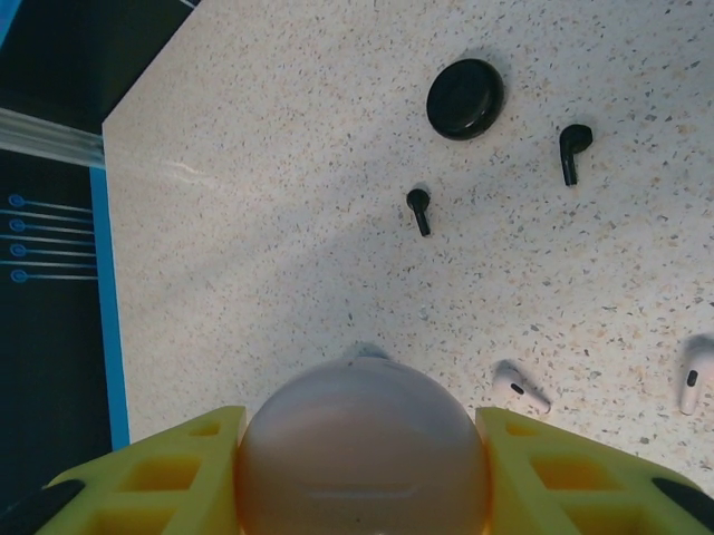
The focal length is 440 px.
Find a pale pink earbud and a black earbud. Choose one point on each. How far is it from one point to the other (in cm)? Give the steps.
Pale pink earbud: pixel (509, 385), depth ≈ 25.0 cm
Black earbud: pixel (417, 200), depth ≈ 29.2 cm
Difference in the image plane ≈ 12.2 cm
Depth difference = 29.2 − 25.0 = 4.2 cm
Straight-line distance = √(difference in the image plane² + depth difference²) = √(12.2² + 4.2²) = 12.9 cm
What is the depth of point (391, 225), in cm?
31.6
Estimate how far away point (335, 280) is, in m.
0.346
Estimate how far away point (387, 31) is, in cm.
32.7
